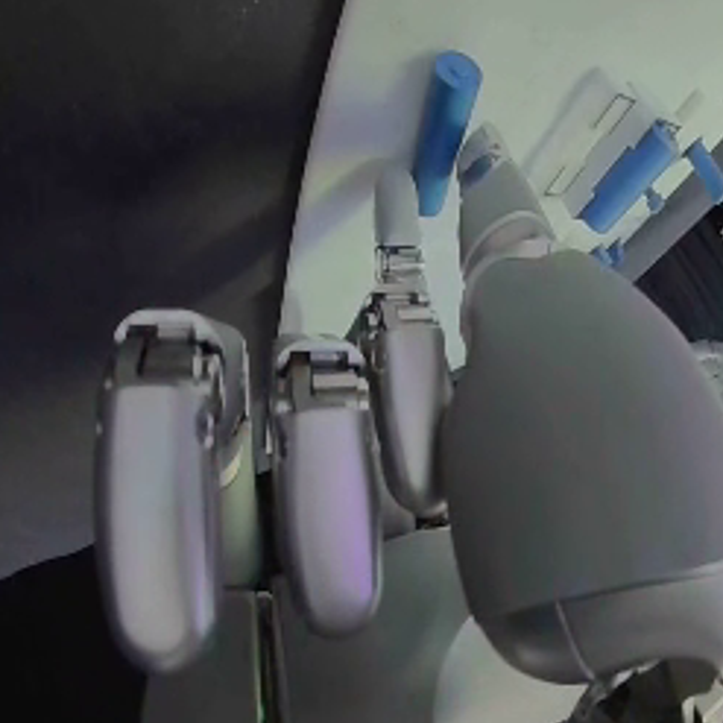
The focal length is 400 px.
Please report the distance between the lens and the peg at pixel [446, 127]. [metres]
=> roughly 0.103 metres
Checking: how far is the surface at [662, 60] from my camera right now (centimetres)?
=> roughly 12.6 centimetres
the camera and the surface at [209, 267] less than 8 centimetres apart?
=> no
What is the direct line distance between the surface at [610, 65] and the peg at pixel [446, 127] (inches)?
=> roughly 3.5 inches
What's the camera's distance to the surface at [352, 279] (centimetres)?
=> roughly 17.9 centimetres
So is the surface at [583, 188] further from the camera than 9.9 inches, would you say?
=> no
